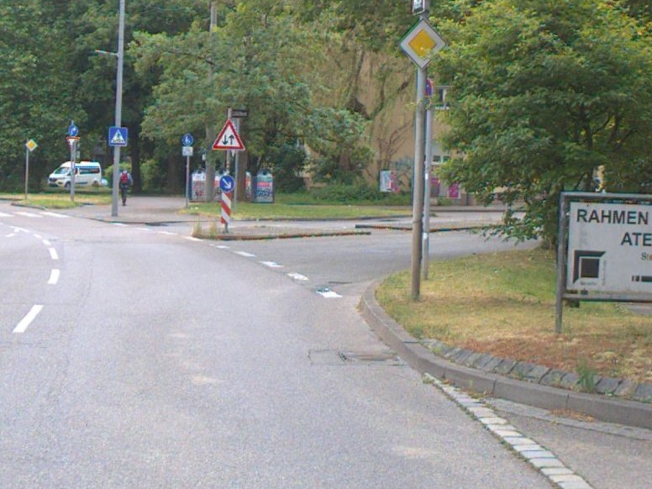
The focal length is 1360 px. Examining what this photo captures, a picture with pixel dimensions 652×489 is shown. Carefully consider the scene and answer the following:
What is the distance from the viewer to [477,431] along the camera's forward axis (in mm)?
8539

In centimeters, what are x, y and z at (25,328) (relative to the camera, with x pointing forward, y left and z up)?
(1361, 304, -81)

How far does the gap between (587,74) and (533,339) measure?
13.6ft

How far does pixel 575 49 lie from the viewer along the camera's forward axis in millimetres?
14377

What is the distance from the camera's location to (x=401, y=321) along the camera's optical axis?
13.7 metres

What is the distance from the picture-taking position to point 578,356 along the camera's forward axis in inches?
385

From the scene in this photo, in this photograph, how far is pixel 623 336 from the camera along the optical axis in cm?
1108

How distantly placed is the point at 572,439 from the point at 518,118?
6.67 metres

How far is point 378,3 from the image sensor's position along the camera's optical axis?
1165 inches

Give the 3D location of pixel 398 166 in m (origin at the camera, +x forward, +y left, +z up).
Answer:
(76.24, -4.06, 4.16)

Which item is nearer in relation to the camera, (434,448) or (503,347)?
(434,448)

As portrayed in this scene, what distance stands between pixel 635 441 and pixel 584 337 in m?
2.89

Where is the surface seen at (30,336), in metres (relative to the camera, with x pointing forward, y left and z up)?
(13.05, 2.86, -0.85)

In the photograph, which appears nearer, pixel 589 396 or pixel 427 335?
pixel 589 396

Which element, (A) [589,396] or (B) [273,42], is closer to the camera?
(A) [589,396]

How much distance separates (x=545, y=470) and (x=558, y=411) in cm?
175

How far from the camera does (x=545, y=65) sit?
14659mm

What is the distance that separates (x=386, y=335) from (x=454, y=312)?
3.43ft

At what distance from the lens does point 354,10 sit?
87.3 ft

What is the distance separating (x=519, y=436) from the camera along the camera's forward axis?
8.36 metres

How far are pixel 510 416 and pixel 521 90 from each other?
6514 mm

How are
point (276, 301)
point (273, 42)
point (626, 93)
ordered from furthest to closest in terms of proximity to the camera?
point (273, 42)
point (276, 301)
point (626, 93)

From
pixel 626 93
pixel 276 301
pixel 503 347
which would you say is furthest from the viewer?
pixel 276 301
